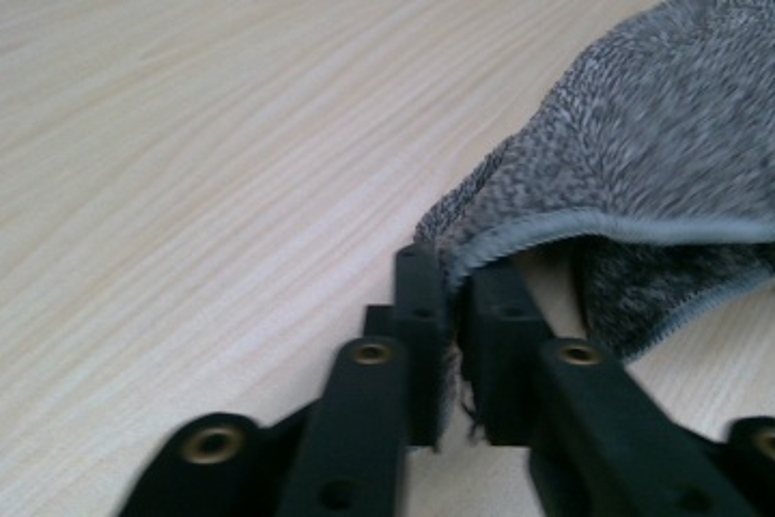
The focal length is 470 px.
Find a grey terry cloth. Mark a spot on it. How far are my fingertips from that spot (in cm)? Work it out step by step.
Where the fingertips would meet: at (446, 289), depth ≈ 11.4 cm
Grey terry cloth: at (683, 156), depth ≈ 11.4 cm
Ahead = object depth − fingertip depth = 11.4 − 11.4 = 0.0 cm
Right of the fingertips ≈ 5.8 cm
Down from the fingertips ≈ -3.3 cm
Total distance = √(ahead² + right² + down²) = √(0.0² + 5.8² + (-3.3)²) = 6.7 cm
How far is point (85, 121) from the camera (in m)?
0.215
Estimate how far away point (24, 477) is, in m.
0.136
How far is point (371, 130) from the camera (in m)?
0.216
